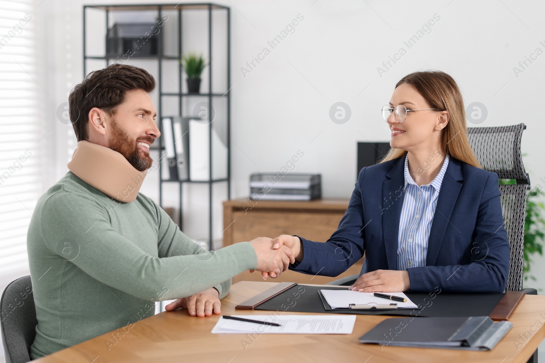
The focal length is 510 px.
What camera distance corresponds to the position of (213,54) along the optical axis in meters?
3.67

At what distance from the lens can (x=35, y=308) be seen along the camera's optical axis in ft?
4.52

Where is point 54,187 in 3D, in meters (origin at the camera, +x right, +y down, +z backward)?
(-0.56, 0.01, -1.32)

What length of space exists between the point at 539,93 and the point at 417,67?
719 mm

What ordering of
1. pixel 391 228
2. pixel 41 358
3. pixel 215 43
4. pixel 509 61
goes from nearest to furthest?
pixel 41 358 → pixel 391 228 → pixel 509 61 → pixel 215 43

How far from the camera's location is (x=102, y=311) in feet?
4.37

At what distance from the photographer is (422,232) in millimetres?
1753

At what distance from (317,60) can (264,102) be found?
1.52 feet

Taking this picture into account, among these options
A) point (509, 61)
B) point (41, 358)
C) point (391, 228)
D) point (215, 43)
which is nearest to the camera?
point (41, 358)

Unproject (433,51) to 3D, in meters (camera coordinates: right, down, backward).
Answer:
(1.00, -0.81, -3.19)

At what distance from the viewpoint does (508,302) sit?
4.41 ft

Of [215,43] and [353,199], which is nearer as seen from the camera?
[353,199]

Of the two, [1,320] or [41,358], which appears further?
[1,320]

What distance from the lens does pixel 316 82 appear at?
3447 mm

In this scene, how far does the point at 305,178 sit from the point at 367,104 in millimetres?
637

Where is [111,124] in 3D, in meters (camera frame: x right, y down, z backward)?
(-0.47, -0.17, -1.51)

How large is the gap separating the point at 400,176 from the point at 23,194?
2.77 metres

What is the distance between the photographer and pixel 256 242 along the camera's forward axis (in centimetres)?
146

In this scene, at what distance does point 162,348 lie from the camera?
3.52 feet

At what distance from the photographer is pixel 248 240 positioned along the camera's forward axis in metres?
3.19

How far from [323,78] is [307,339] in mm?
2557

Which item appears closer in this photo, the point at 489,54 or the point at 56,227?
the point at 56,227

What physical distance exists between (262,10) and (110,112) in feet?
7.43
